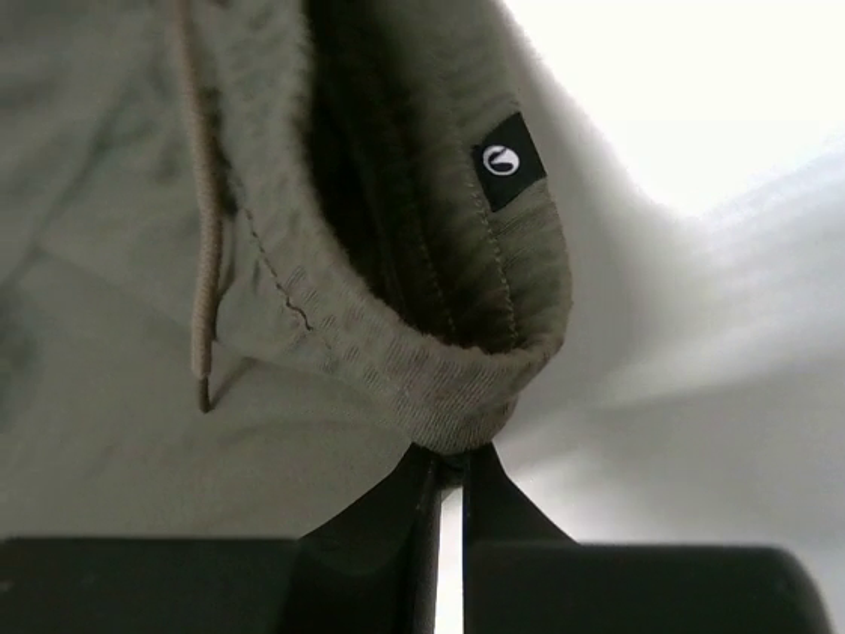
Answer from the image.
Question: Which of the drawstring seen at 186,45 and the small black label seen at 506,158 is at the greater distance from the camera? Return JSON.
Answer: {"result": "drawstring"}

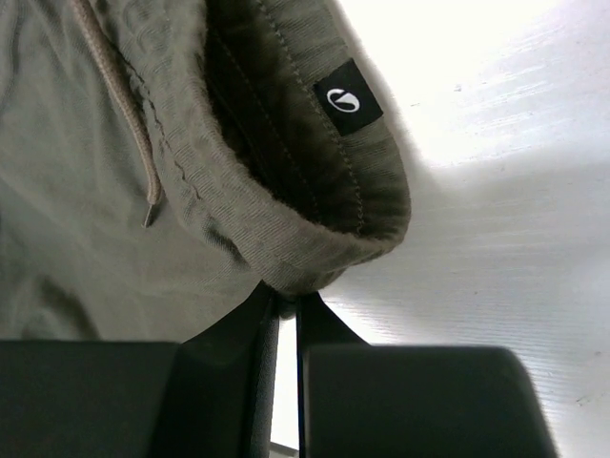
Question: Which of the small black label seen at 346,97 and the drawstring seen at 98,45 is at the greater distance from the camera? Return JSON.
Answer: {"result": "drawstring"}

